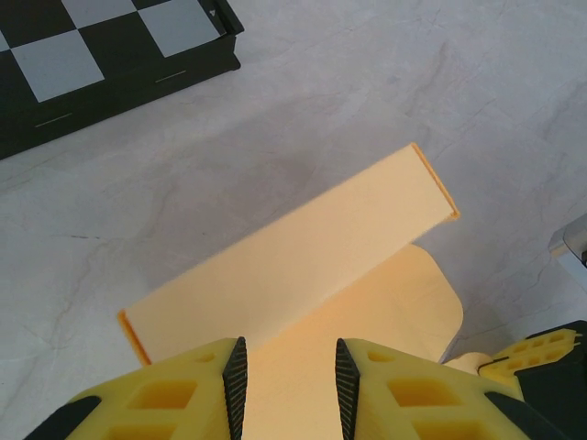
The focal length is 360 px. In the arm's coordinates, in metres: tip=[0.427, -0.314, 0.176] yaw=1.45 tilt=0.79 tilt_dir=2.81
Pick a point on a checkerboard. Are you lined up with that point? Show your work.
Checkerboard: pixel (64, 48)
Going straight down, the gripper lands at: (265, 350)
Offset right in the image ~ -0.119 m
Offset up in the image ~ 0.176 m
Image right, in the arm's axes = (cos(yaw), sin(yaw)) = (cos(1.45), sin(1.45)) = (0.121, 0.993)
Image up, in the arm's axes = (-sin(yaw), cos(yaw)) = (-0.993, 0.121)
Move = offset right * image right + offset up * image up = -0.119 * (0.121, 0.993) + 0.176 * (-0.993, 0.121) = (-0.189, -0.097) m
New position = tip + move = (0.427, -0.314) + (-0.189, -0.097) = (0.238, -0.411) m
Length of the move = sqrt((-0.189)**2 + (-0.097)**2) = 0.212 m
Lined up (within 0.02 m)? 0.212 >= 0.02, so no
